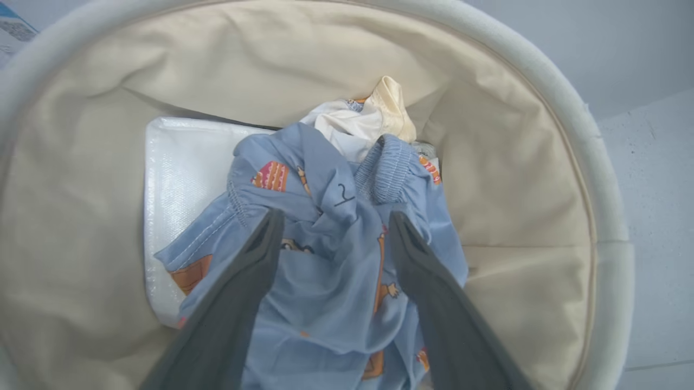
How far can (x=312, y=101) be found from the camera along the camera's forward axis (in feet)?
0.72

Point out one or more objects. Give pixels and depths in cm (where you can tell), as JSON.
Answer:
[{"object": "basket", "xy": [596, 162]}, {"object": "blue clothes", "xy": [325, 281]}, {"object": "flat white sheet", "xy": [185, 173], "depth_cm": 22.5}]

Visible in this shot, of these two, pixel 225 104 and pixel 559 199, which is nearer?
pixel 559 199

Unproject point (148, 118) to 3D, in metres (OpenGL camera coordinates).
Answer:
(-0.156, 0.056, -0.204)

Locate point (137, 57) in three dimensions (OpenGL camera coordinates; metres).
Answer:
(-0.128, 0.081, -0.156)

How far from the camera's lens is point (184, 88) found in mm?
188

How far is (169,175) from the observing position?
22.1 centimetres

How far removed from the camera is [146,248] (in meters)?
0.21

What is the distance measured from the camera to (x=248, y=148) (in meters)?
0.18

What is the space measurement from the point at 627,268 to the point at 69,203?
0.32 m

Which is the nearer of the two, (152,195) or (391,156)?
(391,156)

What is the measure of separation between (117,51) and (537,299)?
287 millimetres

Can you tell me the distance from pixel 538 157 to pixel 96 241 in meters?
0.29

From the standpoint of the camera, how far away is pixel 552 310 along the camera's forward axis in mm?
147

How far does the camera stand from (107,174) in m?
0.18

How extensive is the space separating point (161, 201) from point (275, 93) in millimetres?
130

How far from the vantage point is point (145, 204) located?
21.5cm
